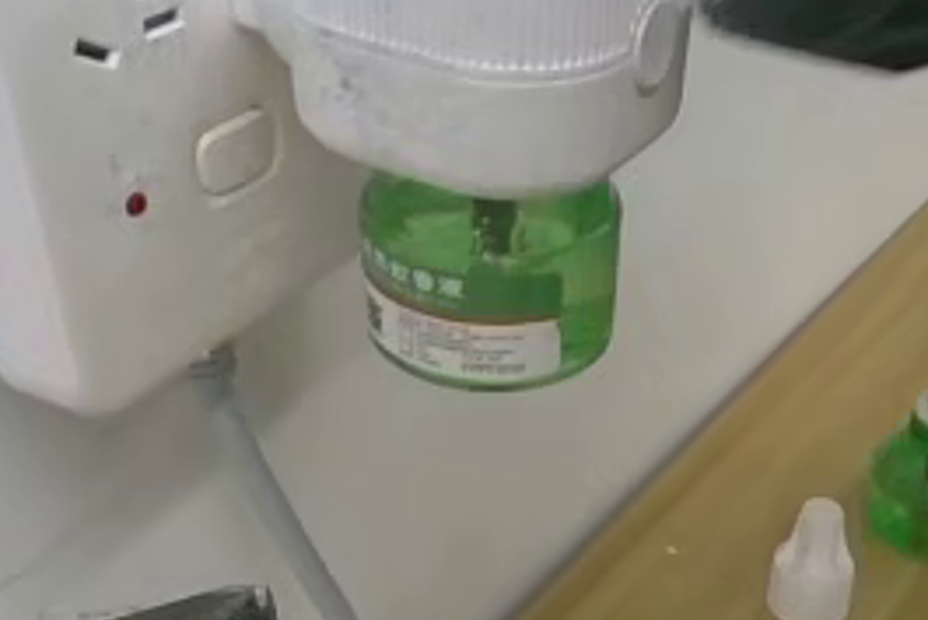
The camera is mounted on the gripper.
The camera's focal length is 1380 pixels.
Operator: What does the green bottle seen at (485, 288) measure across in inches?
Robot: 1.5 in
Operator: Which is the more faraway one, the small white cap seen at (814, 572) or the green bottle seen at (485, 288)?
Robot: the small white cap
